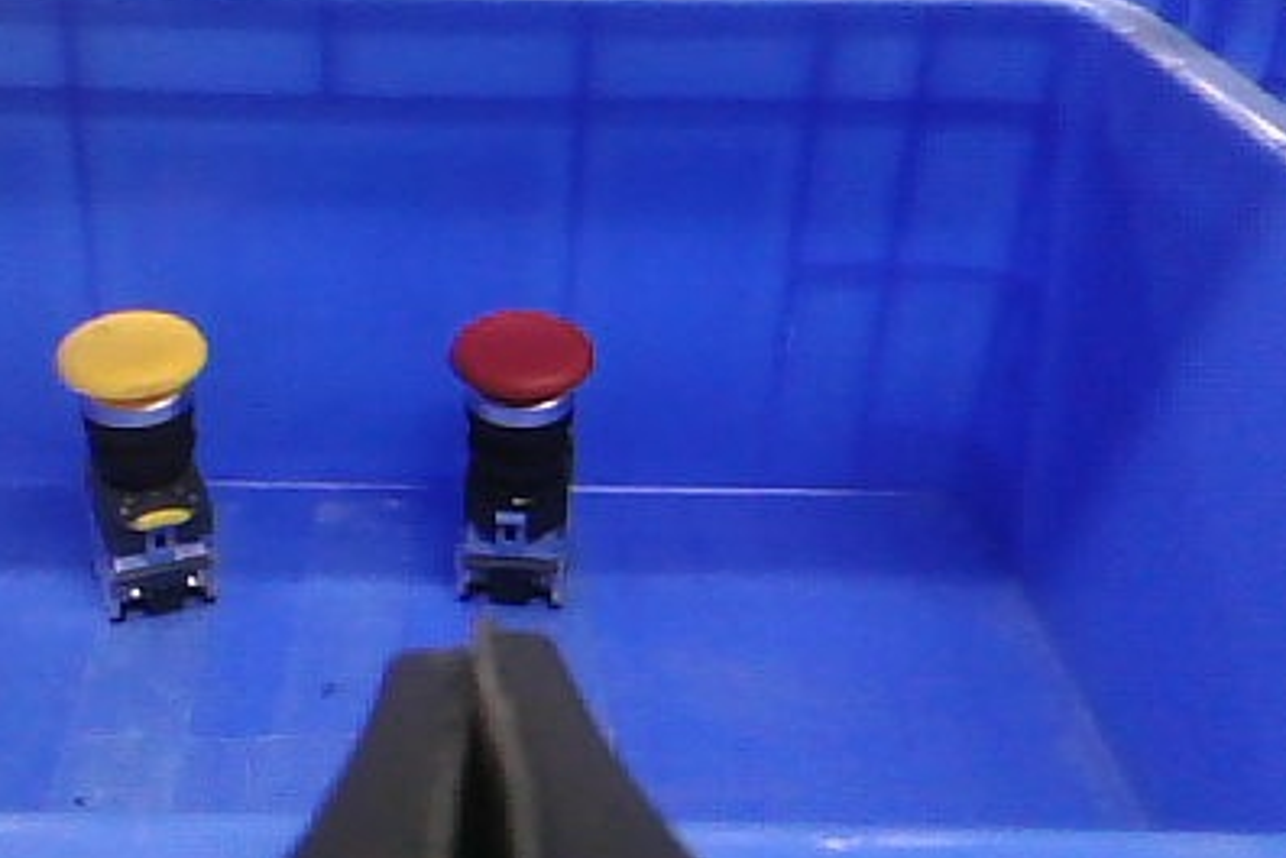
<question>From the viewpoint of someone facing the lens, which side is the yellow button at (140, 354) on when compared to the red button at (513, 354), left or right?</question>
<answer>Right</answer>
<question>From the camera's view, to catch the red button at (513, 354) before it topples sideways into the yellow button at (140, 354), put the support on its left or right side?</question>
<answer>Left</answer>
